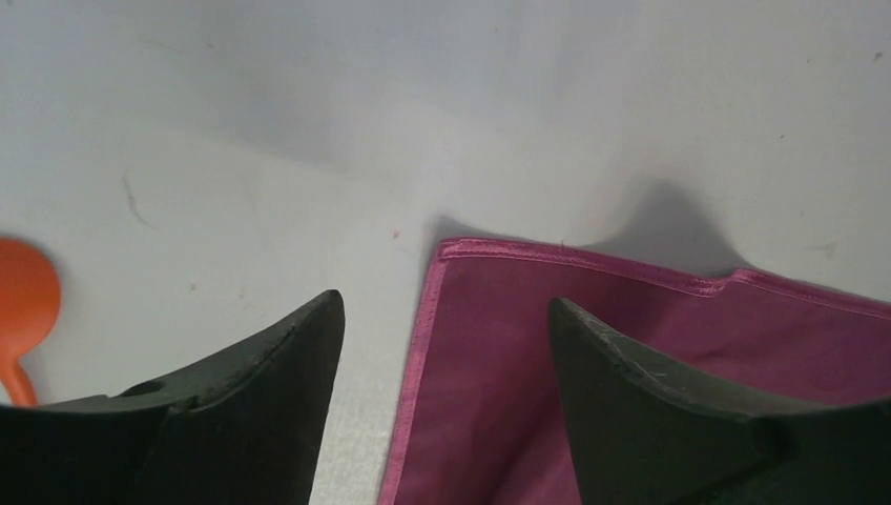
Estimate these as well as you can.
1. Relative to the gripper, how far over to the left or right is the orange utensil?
left 0.157 m
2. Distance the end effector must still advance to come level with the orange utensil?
0.020 m
